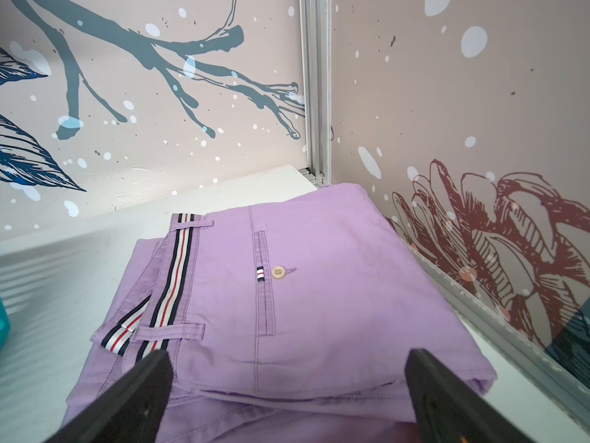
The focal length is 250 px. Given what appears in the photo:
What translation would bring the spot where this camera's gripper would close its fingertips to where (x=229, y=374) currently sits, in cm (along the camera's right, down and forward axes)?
(-4.7, 5.8, 9.2)

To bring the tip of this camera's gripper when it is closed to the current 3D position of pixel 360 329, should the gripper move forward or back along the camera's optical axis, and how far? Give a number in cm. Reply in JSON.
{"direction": "forward", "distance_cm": 11.7}

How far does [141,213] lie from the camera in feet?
1.347

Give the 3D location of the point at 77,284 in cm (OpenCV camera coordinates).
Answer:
(-26.3, 7.1, 28.9)

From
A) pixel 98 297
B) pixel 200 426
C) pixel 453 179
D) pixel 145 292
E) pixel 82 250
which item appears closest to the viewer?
pixel 200 426

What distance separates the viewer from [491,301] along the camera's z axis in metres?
0.300

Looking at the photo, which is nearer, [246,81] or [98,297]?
[98,297]

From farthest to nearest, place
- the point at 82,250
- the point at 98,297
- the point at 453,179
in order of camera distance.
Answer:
the point at 82,250 > the point at 453,179 > the point at 98,297

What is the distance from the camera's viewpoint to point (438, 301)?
230mm

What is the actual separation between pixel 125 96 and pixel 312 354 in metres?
0.469

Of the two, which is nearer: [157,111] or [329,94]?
[157,111]

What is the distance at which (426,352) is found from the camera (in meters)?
0.091

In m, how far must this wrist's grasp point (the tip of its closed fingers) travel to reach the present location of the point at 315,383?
0.115

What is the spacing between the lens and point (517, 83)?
0.740 feet

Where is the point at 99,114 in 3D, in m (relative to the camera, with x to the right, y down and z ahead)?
(-0.327, -0.167, 0.399)

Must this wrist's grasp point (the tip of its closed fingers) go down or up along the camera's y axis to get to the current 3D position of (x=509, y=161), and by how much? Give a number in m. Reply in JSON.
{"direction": "up", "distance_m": 0.104}

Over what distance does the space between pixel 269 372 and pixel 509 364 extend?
194 mm

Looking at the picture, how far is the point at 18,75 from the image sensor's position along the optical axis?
33.9 cm

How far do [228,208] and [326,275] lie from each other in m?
0.222

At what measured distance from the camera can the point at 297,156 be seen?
0.581 meters

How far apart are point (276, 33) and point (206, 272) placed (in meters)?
0.433

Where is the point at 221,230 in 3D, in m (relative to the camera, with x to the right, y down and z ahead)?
(-0.096, 0.010, 0.320)

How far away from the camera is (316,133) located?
1.785ft

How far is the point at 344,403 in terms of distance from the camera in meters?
0.181

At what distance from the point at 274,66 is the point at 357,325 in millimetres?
466

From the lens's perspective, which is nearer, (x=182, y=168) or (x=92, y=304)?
(x=92, y=304)

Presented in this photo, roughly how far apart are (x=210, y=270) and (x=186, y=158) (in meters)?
0.300
